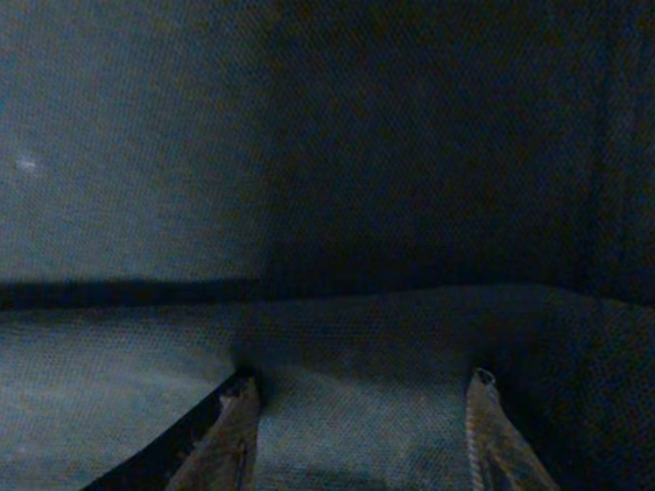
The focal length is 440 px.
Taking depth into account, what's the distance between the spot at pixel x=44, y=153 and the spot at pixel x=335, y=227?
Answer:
Best guess: 2.3 inches.
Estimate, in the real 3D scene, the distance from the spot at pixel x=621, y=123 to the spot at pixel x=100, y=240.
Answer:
The distance is about 4.0 inches.
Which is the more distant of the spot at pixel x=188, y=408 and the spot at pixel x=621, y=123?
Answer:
The spot at pixel x=188, y=408 is the farther one.
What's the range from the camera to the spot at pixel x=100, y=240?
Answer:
Depth: 3.7 inches.
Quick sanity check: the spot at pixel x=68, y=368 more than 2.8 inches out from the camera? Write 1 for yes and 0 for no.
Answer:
1
